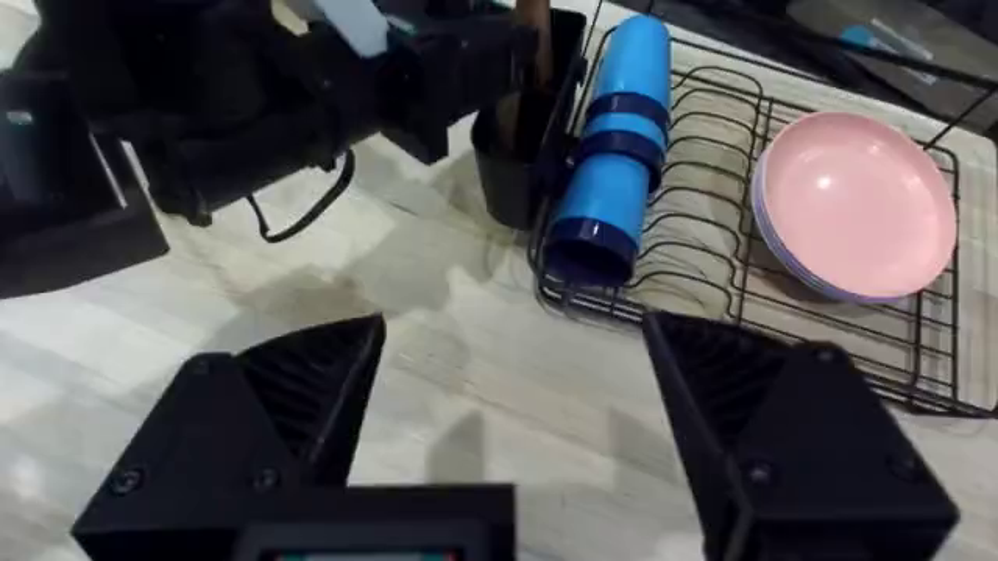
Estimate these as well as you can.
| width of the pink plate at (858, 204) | 0.176 metres. |
